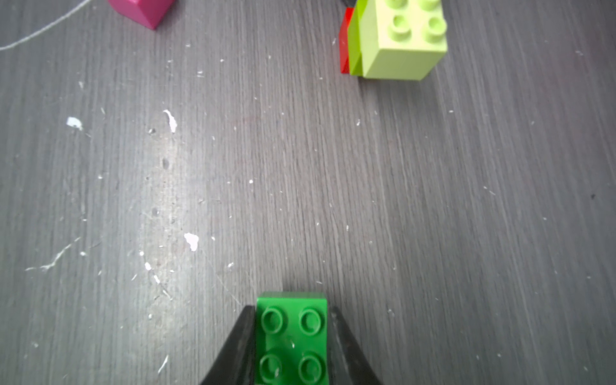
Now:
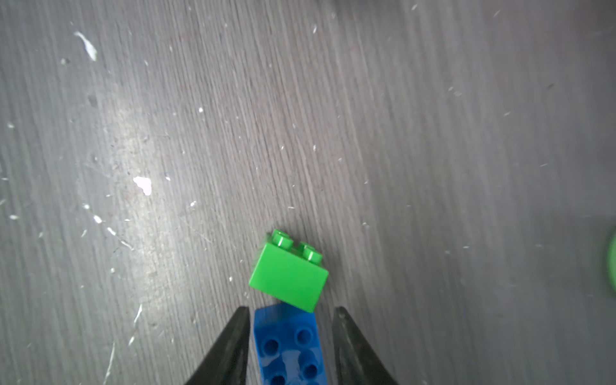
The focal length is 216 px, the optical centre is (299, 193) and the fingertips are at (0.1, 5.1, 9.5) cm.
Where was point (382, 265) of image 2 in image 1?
[405, 359]
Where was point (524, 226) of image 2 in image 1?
[567, 343]
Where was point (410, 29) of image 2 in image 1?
[447, 129]
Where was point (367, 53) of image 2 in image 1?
[404, 147]
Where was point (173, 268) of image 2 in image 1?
[202, 324]
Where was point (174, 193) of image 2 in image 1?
[216, 252]
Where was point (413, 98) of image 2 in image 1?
[446, 193]
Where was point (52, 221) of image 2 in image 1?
[111, 261]
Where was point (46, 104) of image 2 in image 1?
[129, 162]
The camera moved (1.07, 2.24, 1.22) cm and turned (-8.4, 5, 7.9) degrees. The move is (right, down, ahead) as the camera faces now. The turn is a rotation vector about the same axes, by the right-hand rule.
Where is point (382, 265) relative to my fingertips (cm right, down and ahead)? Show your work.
In image 1: (405, 359)
Lens distortion: small, but non-square pixels can throw off triangulation
Estimated depth ≈ 13.6 cm
Right of the camera ≈ 5.3 cm
Down from the camera ≈ 4.2 cm
Offset = (right, down, depth) - fingertips = (5.3, 4.2, 13.6) - (0.1, 5.1, 9.5) = (5.2, -0.9, 4.1) cm
Between the fingers? no
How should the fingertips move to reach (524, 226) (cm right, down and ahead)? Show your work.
In image 1: (567, 343)
Lens distortion: small, but non-square pixels can throw off triangulation
Estimated depth ≈ 15.0 cm
Right of the camera ≈ 15.7 cm
Down from the camera ≈ 2.1 cm
Offset = (right, down, depth) - fingertips = (15.7, 2.1, 15.0) - (0.1, 5.1, 9.5) = (15.6, -3.0, 5.5) cm
Between the fingers? no
